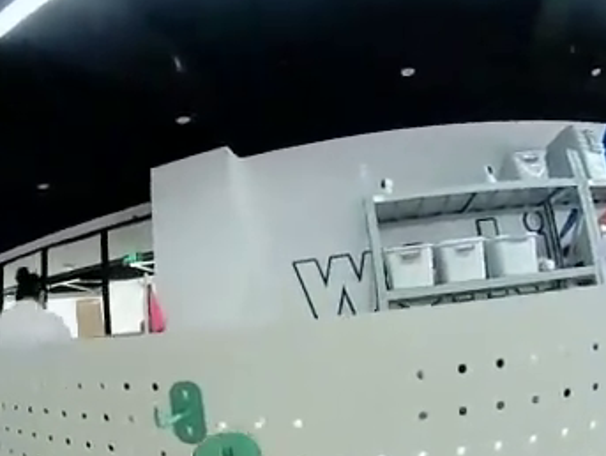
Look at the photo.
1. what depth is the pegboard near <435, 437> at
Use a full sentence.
Measured from the camera, the pegboard near <435, 437> is 8 inches away.
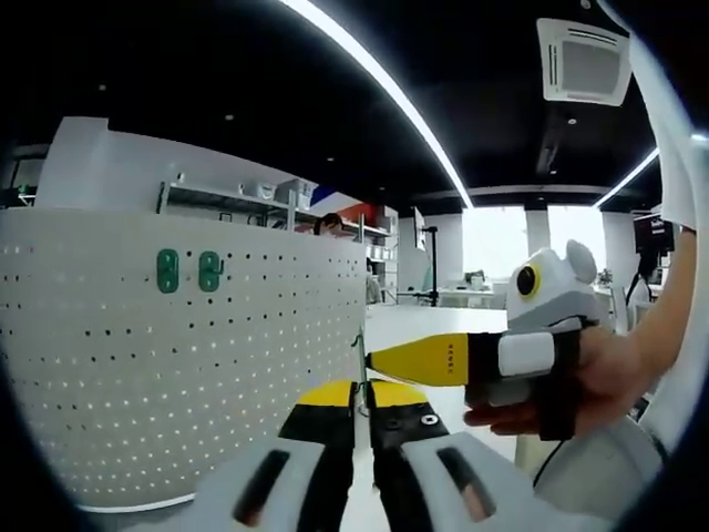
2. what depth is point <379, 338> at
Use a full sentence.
Measured from the camera, point <379, 338> is 41 inches away.
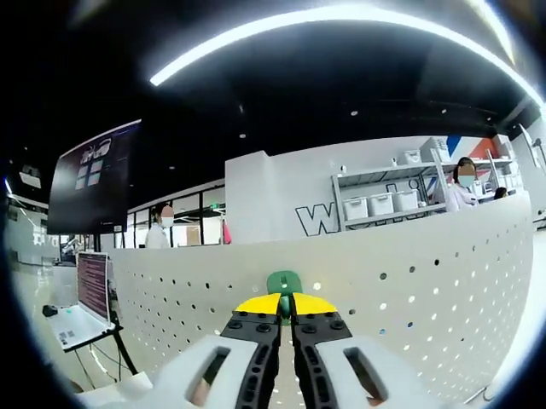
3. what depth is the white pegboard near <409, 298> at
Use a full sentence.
Measured from the camera, the white pegboard near <409, 298> is 4 inches away.
